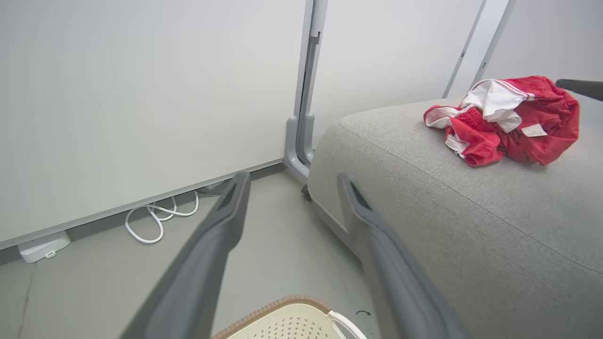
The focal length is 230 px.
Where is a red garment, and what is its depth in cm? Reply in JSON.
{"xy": [509, 107], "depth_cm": 35.1}
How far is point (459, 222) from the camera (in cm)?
34.0
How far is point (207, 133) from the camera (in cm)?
63.8
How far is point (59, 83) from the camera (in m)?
0.404
